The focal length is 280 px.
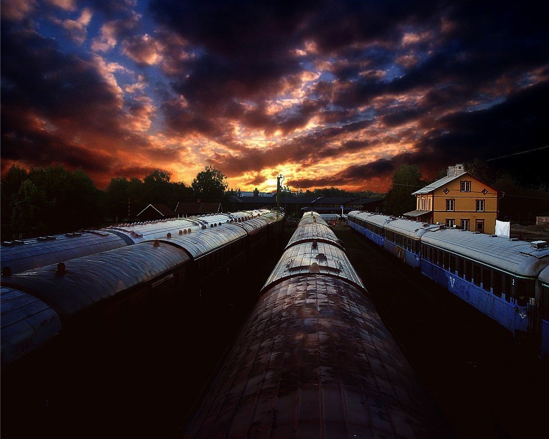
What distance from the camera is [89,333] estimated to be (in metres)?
6.50

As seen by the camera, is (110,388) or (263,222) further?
(263,222)

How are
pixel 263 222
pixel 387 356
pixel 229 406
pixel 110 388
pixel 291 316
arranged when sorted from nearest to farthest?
pixel 229 406 → pixel 387 356 → pixel 291 316 → pixel 110 388 → pixel 263 222

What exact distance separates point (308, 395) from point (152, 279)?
750 cm

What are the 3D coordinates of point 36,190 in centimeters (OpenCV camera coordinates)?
(-3359, -408, 3991)

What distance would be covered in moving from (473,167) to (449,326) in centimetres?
8353

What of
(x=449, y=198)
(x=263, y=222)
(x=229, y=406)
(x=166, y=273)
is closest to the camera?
(x=229, y=406)

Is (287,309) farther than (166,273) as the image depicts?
No

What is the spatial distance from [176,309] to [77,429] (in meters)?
5.26

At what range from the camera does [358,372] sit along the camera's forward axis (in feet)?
12.9

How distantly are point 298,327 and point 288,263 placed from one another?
18.6 ft

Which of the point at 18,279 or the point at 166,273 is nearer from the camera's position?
the point at 18,279

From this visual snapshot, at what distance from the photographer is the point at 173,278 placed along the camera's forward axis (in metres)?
11.0

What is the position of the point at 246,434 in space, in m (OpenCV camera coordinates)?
(-0.29, 2.23, 2.93)

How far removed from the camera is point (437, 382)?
8.80 m

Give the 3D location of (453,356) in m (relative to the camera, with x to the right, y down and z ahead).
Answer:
(6.50, 5.00, 10.30)

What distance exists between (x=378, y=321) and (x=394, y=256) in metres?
24.5

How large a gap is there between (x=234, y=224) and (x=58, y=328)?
1874 centimetres

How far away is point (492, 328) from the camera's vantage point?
12492 mm

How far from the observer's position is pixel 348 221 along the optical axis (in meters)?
62.4

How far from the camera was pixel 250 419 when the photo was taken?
10.2ft

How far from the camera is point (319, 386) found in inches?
137

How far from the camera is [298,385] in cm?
353
